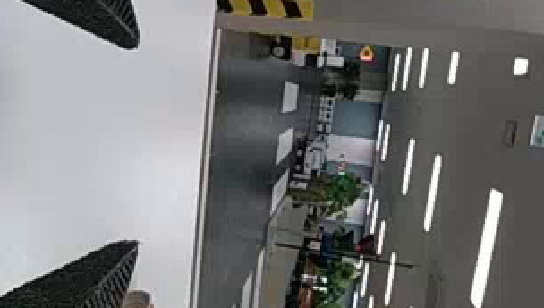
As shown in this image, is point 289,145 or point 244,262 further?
point 289,145

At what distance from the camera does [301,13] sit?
2016mm

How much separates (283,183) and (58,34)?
7.789 metres

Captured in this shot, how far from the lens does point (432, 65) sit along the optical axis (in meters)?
7.585

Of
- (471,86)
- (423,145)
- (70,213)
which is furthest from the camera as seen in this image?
(423,145)

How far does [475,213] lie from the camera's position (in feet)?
14.380

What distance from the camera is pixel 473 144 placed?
185.76 inches

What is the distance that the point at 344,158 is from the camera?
405.14 inches

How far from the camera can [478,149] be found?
451.2 centimetres

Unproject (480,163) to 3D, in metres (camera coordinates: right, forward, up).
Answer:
(2.443, 4.410, -0.116)

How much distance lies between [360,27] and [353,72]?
8313mm

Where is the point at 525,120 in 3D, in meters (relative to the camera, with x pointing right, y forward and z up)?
(2.328, 3.419, 0.304)

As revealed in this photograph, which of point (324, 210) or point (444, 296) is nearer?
point (444, 296)

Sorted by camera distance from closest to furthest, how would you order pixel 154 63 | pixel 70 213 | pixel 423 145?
pixel 70 213, pixel 154 63, pixel 423 145

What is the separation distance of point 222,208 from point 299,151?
610.4 cm

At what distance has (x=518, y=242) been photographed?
3.280m

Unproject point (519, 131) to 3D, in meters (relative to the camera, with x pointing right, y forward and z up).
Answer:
(2.328, 3.499, 0.210)

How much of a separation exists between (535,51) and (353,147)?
806.5 cm

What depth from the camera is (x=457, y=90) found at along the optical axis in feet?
18.655

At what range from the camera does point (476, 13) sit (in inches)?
71.94

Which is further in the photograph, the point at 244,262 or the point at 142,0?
the point at 244,262

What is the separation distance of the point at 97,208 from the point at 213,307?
13.557 ft

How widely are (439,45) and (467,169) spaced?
9.490ft
